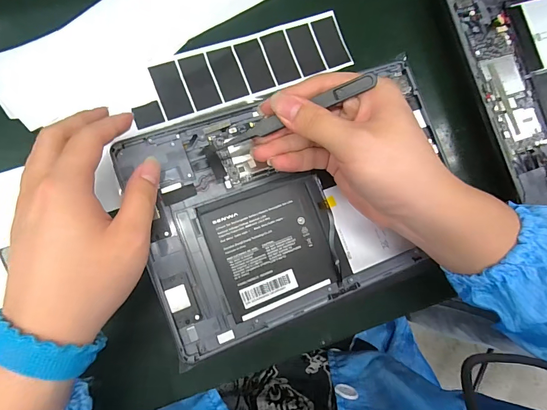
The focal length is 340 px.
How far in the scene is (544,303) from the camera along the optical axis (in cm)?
20.7

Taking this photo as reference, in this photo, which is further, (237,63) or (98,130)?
(237,63)

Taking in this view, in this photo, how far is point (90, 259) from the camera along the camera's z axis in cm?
18.0

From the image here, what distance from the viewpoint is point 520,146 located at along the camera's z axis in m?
0.329

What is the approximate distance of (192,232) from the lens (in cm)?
25.2

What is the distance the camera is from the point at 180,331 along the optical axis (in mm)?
241

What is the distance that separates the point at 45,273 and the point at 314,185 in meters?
0.185

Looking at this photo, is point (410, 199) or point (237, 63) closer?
point (410, 199)

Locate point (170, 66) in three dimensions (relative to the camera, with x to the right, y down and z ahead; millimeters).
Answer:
(-92, -125, 304)

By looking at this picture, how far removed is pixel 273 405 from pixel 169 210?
204 millimetres

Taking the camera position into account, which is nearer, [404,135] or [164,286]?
[404,135]

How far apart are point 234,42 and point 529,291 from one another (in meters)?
0.305

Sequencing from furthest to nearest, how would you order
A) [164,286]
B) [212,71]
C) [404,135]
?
[212,71] > [164,286] > [404,135]

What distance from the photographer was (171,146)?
0.255 meters

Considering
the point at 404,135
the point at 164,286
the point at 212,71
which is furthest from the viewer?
the point at 212,71

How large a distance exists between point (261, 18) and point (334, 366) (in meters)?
0.356

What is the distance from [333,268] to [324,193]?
6.0cm

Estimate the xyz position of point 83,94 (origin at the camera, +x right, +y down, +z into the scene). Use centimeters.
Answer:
(-16.2, -9.5, 28.9)

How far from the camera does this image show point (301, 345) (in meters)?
0.297

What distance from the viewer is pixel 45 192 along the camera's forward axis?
0.580 feet

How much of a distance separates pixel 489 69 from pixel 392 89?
0.638 feet

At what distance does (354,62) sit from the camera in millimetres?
333

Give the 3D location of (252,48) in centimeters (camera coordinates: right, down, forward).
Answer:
(-2.0, -14.9, 32.0)
